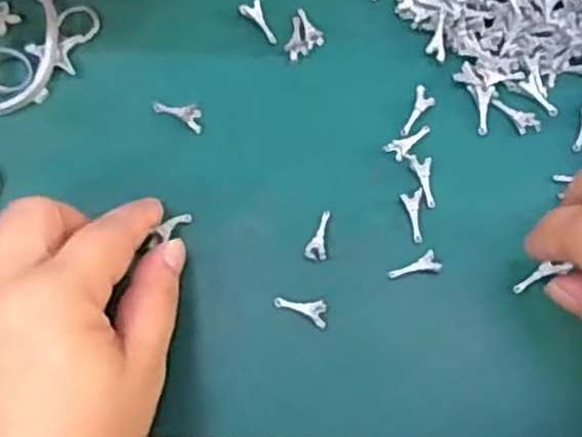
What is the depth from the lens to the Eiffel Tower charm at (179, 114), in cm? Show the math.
Edges: (153, 103), (203, 129)
Real span across the line of sight ≈ 2.4 cm
Span in pixels = √((203 − 153)² + (129 − 103)²) = 56 px
Focal length ≈ 730 px
Depth = focal length × real span / span in pixels = 730 × 2.4 / 56 = 31.3 cm
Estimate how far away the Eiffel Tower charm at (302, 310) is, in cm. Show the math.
Edges: (275, 298), (327, 324)
Real span across the line of sight ≈ 2.3 cm
Span in pixels = √((327 − 275)² + (324 − 298)²) = 58 px
Depth = focal length × real span / span in pixels = 730 × 2.3 / 58 = 28.9 cm
